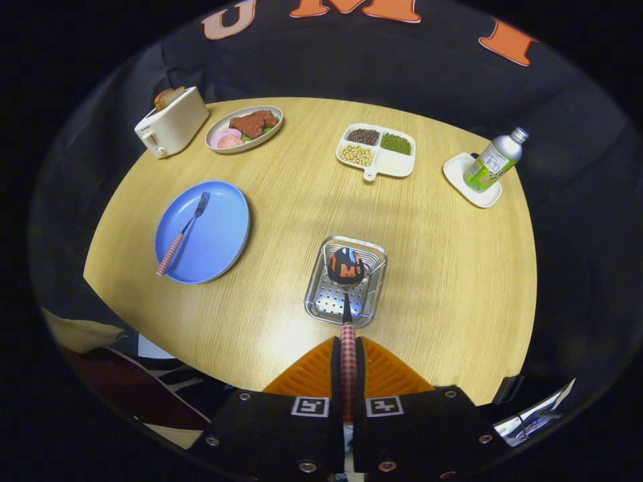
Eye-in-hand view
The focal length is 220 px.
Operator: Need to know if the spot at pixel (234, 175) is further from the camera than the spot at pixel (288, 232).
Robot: yes
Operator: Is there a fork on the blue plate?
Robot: Yes, there is.
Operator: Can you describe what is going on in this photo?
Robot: A gripper with orange fingers holds a utensil with a red-and-white checkered handle, reaching toward a dark round object in a perforated metal tray. The tray sits on a light wooden table along with a blue plate, a dish of food, a divided white dish, a toaster and a green bottle. The background is covered in dark cloth with large orange letters on it.
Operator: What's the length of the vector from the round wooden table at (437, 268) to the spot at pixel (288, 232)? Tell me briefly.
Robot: They're about 24.4 centimeters apart.
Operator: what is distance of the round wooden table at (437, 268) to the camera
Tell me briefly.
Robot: The camera is 30.9 centimeters from the round wooden table at (437, 268).
